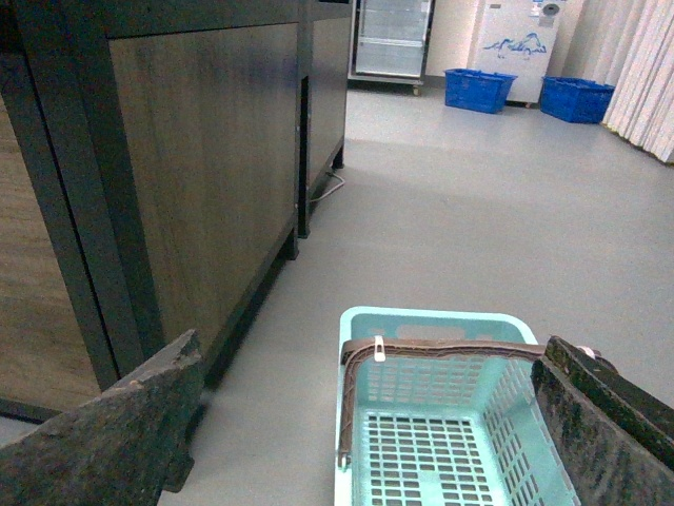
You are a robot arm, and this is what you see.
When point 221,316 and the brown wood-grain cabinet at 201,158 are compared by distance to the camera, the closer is the brown wood-grain cabinet at 201,158.
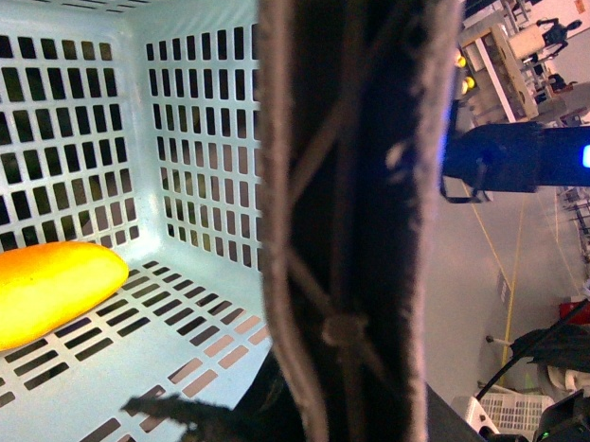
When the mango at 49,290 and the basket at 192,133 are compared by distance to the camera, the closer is the mango.
